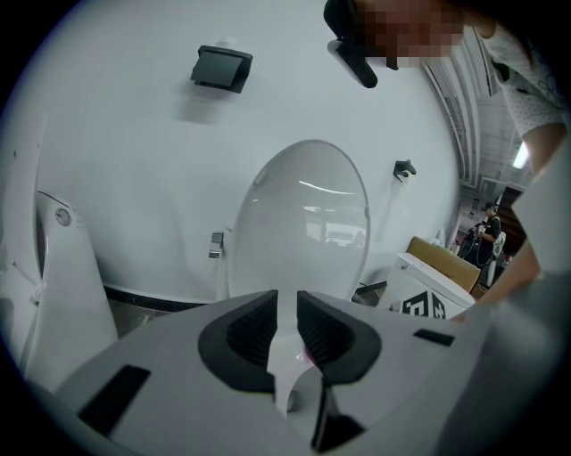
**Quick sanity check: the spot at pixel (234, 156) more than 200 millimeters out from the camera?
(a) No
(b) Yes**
b

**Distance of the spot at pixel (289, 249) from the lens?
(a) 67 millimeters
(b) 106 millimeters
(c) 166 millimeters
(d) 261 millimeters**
d

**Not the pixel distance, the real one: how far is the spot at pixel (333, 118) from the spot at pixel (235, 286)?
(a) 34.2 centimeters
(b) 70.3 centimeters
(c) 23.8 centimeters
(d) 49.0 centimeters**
b

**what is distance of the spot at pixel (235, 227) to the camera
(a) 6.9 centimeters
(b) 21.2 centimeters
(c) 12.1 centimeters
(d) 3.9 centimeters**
b

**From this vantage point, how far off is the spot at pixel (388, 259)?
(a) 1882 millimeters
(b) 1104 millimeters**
b

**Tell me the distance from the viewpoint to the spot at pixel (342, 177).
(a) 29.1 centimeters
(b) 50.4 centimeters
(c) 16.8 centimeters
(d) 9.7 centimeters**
a

